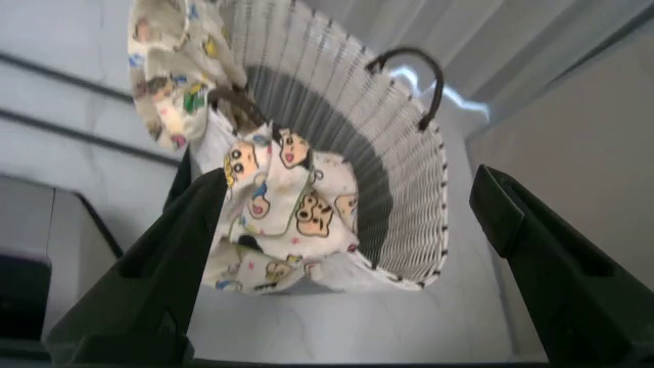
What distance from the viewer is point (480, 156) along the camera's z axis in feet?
4.158

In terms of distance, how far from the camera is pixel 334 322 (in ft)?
2.601

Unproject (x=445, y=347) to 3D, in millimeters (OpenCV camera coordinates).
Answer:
(324, 433, 874)

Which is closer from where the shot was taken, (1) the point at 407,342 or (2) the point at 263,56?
(2) the point at 263,56

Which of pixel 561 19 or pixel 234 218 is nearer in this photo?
pixel 234 218

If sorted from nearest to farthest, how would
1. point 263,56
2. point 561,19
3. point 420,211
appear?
point 420,211 < point 263,56 < point 561,19

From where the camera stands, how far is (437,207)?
1.571 ft

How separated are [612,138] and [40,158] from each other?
1.430 m

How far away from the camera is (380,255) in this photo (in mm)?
569

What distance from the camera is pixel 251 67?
25.74 inches

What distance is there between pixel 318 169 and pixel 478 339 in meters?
0.889

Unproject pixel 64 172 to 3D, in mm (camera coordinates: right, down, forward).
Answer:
(-568, -28, 714)

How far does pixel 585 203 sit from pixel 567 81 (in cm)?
43.6

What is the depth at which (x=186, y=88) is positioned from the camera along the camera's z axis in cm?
35.3

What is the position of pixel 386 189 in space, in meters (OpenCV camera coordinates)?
(0.122, 0.009, 0.641)

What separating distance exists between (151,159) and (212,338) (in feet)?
1.443

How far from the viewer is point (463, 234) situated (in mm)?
1090

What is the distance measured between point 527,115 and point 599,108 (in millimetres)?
223

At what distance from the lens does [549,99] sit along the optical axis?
1104 mm

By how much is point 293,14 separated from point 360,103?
196 millimetres

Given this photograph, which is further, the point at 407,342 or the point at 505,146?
the point at 505,146

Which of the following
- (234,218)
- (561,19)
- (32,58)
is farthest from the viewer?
(561,19)

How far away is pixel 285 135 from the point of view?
0.279 m
